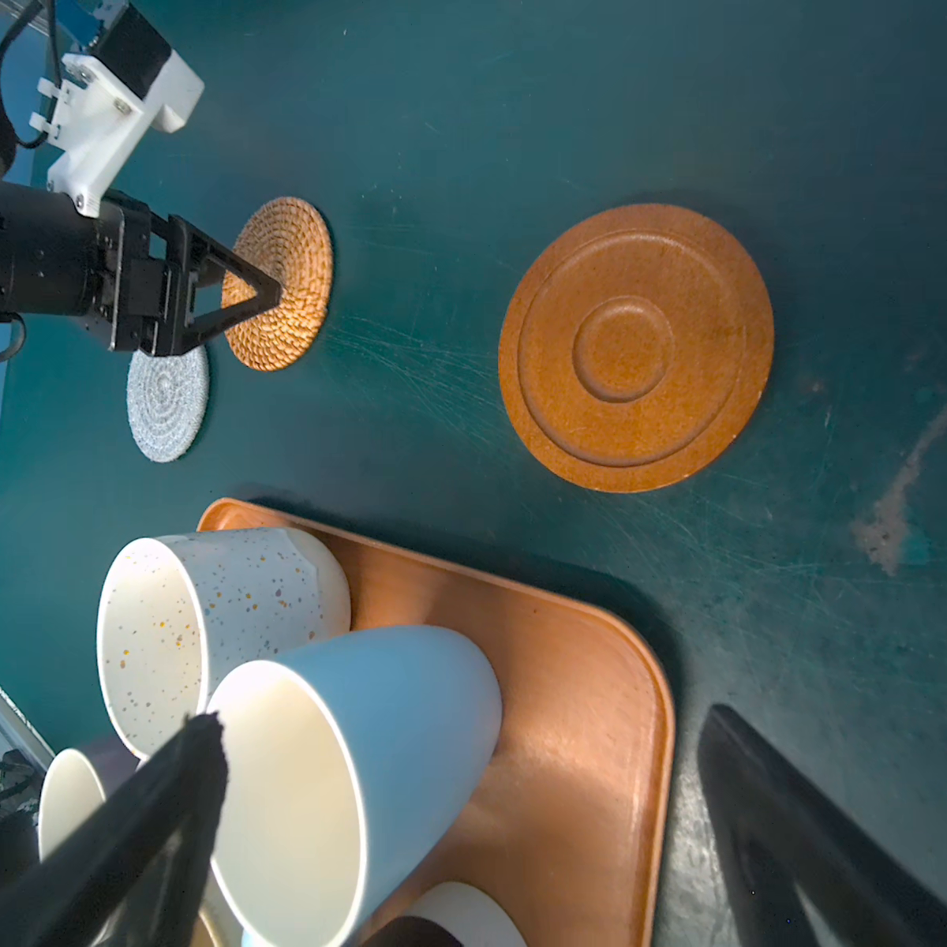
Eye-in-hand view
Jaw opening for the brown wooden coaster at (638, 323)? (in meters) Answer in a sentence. A grasp on the brown wooden coaster at (638, 323) requires a jaw opening of about 0.108 meters.
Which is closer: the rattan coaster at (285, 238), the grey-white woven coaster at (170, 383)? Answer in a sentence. In the comparison between the rattan coaster at (285, 238) and the grey-white woven coaster at (170, 383), the closer to the camera is the rattan coaster.
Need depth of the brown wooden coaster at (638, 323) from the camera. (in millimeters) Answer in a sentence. The camera sees the brown wooden coaster at (638, 323) at a depth of 217 millimeters.
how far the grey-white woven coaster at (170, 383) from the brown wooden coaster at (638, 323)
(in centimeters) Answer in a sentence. From the grey-white woven coaster at (170, 383) to the brown wooden coaster at (638, 323) it is 34.6 centimeters.
